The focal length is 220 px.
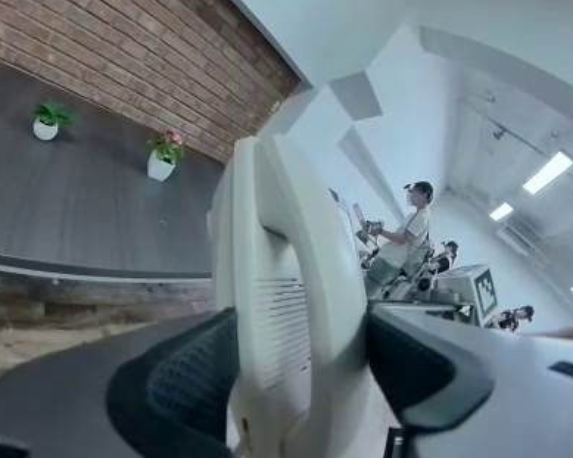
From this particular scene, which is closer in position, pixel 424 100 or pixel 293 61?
pixel 293 61

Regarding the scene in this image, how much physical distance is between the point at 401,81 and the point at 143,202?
1.446 metres

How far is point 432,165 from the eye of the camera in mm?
3000

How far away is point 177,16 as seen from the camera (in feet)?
1.959

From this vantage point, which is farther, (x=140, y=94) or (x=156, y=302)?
(x=156, y=302)

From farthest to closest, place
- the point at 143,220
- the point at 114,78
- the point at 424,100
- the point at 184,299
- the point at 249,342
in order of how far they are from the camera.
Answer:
the point at 424,100 > the point at 184,299 > the point at 114,78 > the point at 143,220 > the point at 249,342

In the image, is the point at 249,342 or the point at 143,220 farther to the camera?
the point at 143,220

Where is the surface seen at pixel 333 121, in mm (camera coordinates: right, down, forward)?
(285, -652, 1229)

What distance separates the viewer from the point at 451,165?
3830 millimetres

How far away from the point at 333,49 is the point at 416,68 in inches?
23.45

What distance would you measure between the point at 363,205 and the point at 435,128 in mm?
1367

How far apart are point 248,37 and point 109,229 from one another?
99.1 centimetres

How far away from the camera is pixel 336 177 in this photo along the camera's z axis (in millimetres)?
2033

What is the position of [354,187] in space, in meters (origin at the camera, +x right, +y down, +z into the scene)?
(0.753, -0.451, 2.363)

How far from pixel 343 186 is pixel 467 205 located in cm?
418.5

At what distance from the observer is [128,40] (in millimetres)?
568

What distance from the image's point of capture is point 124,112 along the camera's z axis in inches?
29.68

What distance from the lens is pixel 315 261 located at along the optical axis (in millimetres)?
85

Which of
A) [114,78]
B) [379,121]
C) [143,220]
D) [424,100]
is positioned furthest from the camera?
[424,100]

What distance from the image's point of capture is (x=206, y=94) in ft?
2.979

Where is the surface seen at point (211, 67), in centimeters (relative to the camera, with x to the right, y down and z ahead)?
(-35.3, -72.2, 82.4)

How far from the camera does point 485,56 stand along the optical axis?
0.694 metres

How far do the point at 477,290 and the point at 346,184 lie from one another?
2.128 metres
